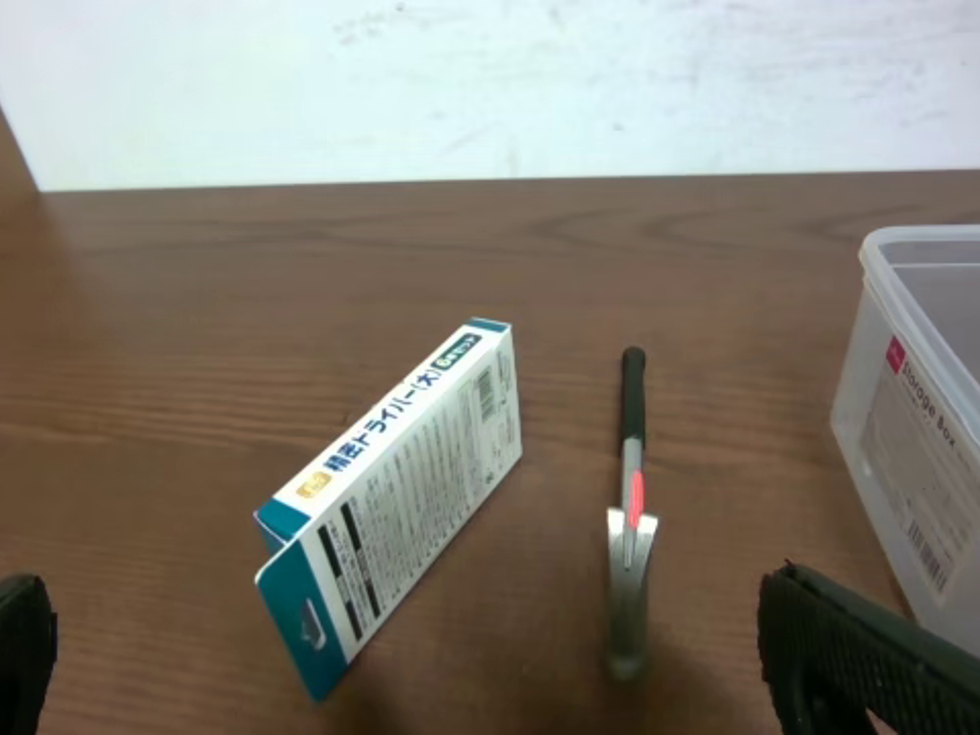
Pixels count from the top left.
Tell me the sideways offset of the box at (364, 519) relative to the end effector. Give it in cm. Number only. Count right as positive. -2.2
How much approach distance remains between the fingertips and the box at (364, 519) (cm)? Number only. 11.5
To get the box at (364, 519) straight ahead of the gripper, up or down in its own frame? down
